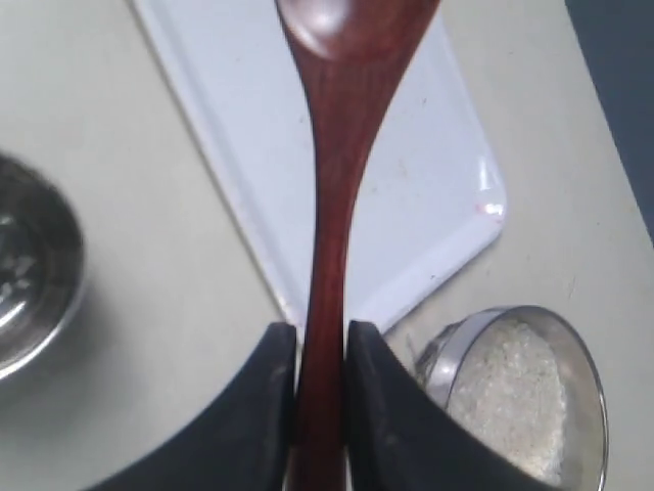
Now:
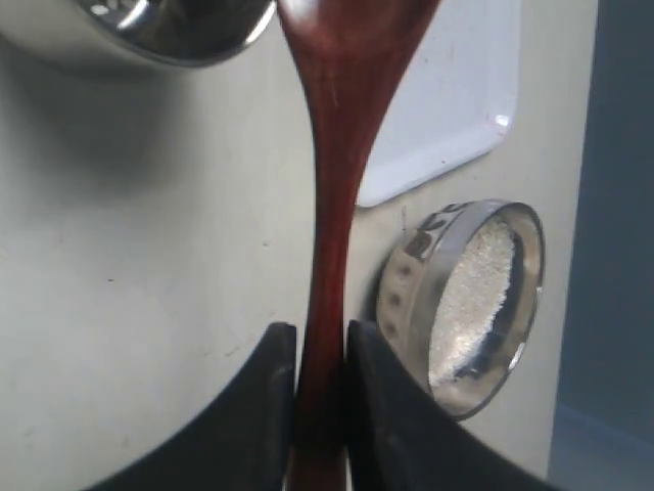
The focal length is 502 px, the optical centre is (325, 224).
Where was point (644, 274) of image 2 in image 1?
out of view
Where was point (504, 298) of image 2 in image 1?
[564, 404]
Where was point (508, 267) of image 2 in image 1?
[554, 368]
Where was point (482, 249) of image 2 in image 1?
[510, 358]
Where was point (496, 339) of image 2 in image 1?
[571, 457]
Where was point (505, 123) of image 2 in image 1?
[499, 210]
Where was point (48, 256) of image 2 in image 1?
out of view
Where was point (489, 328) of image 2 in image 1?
[561, 445]
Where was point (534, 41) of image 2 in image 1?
[507, 114]
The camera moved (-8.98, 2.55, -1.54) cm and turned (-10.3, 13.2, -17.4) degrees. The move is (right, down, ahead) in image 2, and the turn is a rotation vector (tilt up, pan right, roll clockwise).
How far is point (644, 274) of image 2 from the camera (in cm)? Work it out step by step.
Same point in image 1: out of view, so can't triangulate
Depth ~ 75.7 cm
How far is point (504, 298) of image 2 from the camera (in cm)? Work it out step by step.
Same point in image 1: (564, 404)
Lens distortion: small
Corrected for the turn = (564, 404) rotated by (10.3, -13.2, 17.4) degrees = (384, 339)
Shift in x = 384 - 504 = -120 px
Pixels from centre = 384 - 325 = 59 px
Depth = (focal length * move right - pixels from centre * move ahead) / shift = (502 * (-8.98) - 59 * (-1.54)) / (-120) = (-4507.96 - (-90.86)) / (-120) = -4417.1 / (-120) = 36.8 cm
